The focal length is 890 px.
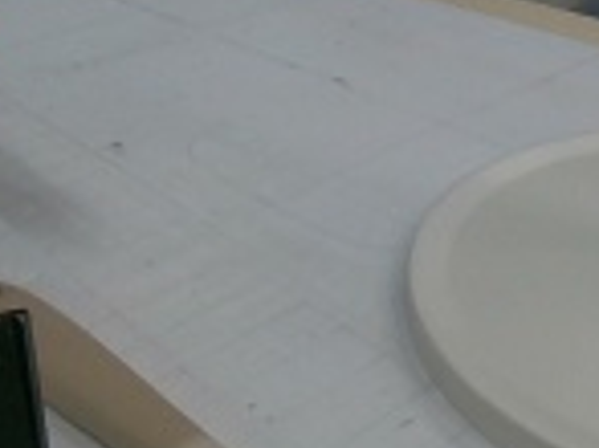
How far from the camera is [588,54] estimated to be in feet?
1.510

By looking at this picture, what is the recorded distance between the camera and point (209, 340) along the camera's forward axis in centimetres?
27.4

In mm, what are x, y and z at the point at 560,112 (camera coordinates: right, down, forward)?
(118, -50, 396)

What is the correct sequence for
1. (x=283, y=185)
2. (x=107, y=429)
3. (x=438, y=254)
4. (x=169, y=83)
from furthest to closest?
(x=169, y=83), (x=283, y=185), (x=438, y=254), (x=107, y=429)

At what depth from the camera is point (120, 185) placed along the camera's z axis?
1.232ft

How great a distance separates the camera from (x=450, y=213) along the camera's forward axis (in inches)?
12.21

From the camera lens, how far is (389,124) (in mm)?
403

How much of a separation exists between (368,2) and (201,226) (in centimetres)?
28.0

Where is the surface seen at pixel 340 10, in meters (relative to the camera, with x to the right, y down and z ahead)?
(0.026, -0.130, 0.556)

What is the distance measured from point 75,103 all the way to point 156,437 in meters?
0.272

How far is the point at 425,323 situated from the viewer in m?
0.255

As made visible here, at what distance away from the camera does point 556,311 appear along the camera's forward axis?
0.256 meters

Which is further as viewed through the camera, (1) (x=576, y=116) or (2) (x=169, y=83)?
(2) (x=169, y=83)

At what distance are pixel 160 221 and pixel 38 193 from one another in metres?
0.063

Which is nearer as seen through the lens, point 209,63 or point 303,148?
point 303,148

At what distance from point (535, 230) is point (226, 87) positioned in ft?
0.697

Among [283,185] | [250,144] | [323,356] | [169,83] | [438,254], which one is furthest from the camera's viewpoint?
[169,83]

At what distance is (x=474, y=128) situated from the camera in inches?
15.37

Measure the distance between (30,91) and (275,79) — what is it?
0.126m

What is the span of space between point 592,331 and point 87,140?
0.840 ft

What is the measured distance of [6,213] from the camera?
36.3 cm

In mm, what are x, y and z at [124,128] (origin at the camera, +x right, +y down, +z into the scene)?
(-80, -44, 425)

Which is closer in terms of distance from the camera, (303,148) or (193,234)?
(193,234)
